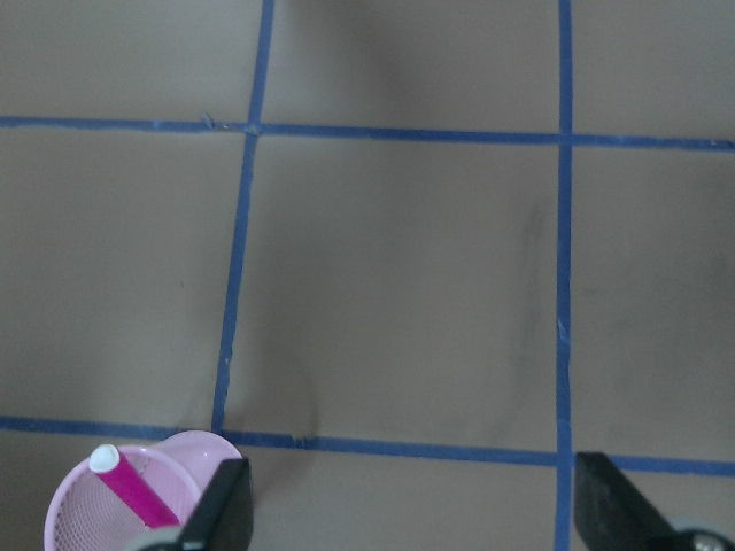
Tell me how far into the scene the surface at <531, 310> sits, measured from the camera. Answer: Roughly 15.3in.
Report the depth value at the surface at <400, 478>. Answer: Roughly 14.8in.
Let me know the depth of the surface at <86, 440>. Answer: Roughly 15.3in.
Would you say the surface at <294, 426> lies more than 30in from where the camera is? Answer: No.
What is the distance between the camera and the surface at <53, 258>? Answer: Roughly 16.3in.
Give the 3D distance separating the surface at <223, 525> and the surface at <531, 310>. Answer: Roughly 12.2in.
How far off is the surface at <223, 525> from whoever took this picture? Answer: Roughly 4.7in.
